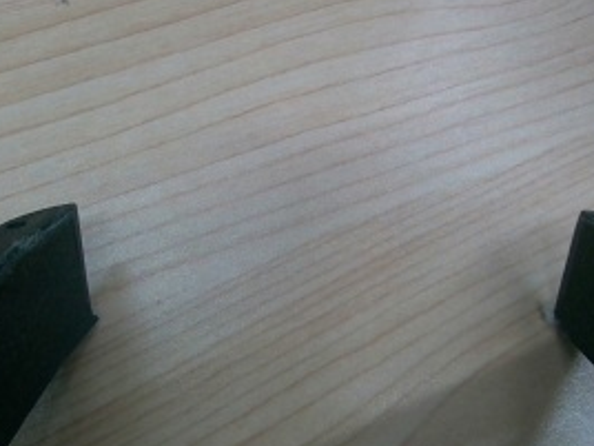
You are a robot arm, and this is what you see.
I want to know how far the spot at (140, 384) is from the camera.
Approx. 9.0 cm
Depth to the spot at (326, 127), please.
Approx. 11.5 cm
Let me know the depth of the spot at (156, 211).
Approx. 10.4 cm
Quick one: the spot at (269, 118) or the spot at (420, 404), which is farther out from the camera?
The spot at (269, 118)
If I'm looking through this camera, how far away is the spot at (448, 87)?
Approx. 12.2 cm
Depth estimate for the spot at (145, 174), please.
Approx. 10.8 cm
